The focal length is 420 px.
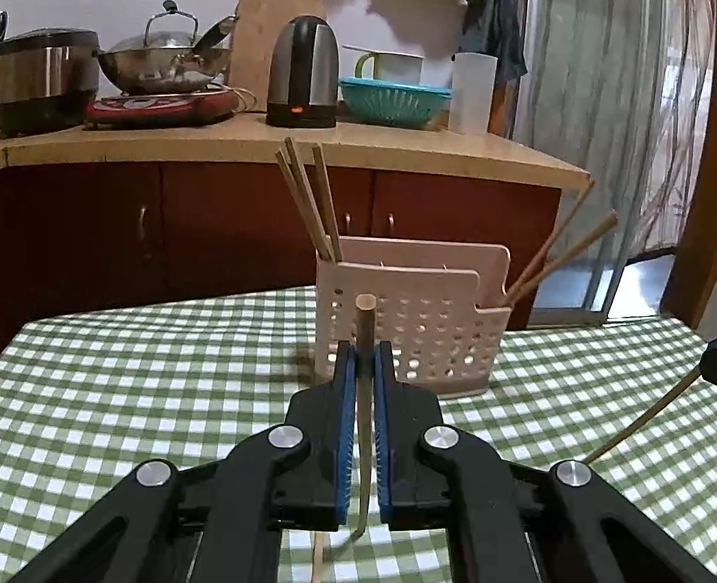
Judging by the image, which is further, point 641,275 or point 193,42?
point 641,275

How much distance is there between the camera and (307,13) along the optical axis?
97.5 centimetres

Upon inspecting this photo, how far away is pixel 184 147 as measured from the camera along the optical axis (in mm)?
612

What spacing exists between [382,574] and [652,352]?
496mm

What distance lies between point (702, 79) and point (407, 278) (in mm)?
2244

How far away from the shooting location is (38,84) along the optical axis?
621 mm

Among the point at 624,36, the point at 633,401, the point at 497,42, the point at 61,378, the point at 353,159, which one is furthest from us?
the point at 624,36

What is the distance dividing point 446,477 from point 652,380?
53.1cm

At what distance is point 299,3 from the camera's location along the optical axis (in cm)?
96.3

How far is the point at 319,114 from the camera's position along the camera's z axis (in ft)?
2.558

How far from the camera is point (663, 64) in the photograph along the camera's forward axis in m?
1.197

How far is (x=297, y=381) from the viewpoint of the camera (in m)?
0.426

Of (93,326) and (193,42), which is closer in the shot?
(93,326)

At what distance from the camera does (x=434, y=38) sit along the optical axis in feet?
3.488

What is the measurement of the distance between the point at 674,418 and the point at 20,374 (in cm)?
74.1

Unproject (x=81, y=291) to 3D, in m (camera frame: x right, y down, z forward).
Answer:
(-0.557, 0.014, 0.722)

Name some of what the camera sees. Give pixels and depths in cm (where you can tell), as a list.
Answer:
- chopstick (364, 330)
- pink holder (421, 330): 37.4 cm
- checked table (105, 426): 32.5 cm

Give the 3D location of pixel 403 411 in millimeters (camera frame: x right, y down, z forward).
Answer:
(10, 26, 89)
